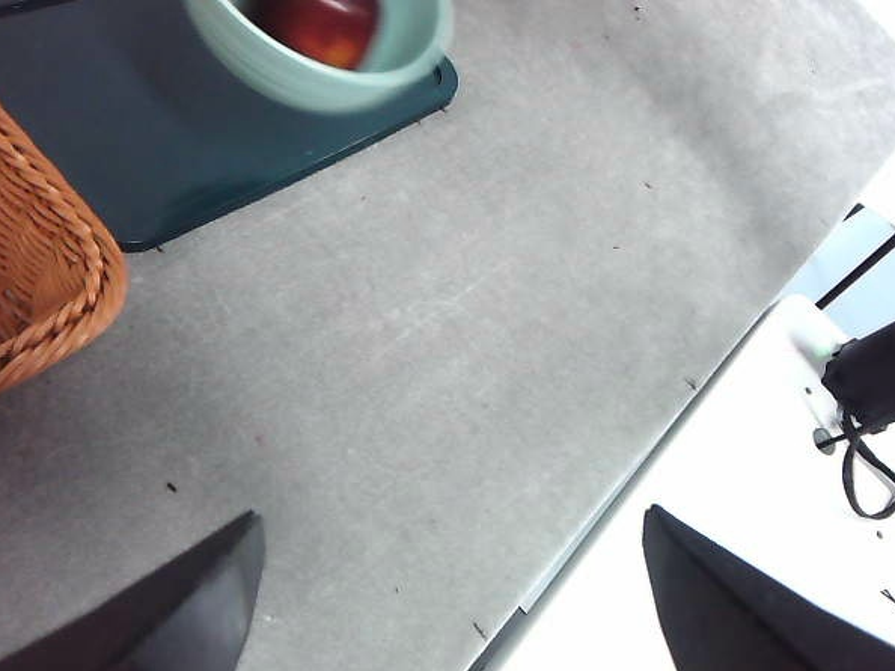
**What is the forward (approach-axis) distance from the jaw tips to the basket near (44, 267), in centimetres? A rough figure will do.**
18 centimetres

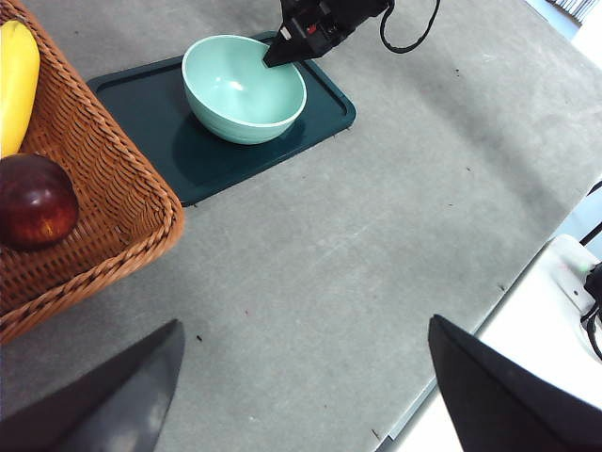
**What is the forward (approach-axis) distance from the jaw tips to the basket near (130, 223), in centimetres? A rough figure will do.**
22 centimetres

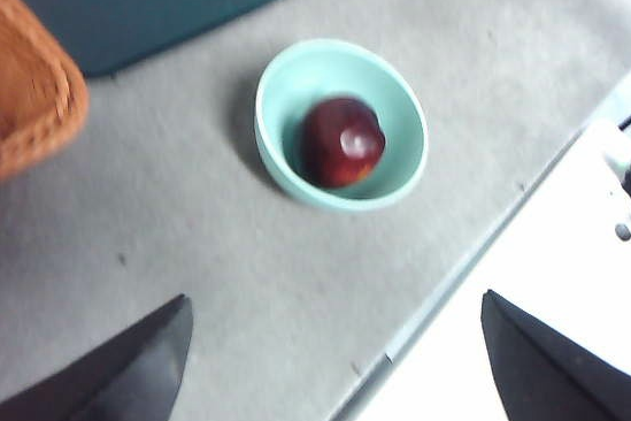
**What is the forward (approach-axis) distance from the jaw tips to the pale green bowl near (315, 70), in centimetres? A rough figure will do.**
27 centimetres

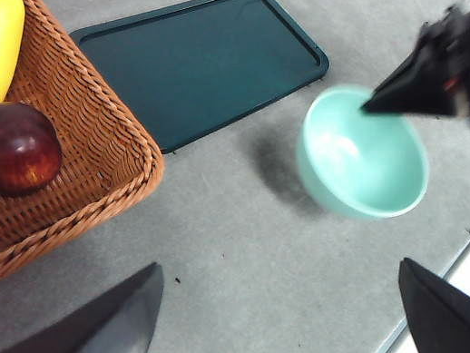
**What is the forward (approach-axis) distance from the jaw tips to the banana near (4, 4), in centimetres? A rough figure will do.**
25 centimetres

